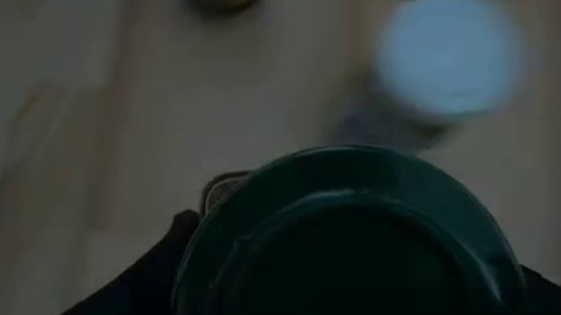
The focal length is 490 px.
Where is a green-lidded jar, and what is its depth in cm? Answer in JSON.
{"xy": [351, 290], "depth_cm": 6.5}
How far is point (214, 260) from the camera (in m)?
0.067
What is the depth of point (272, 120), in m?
0.269
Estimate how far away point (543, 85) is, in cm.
28.4
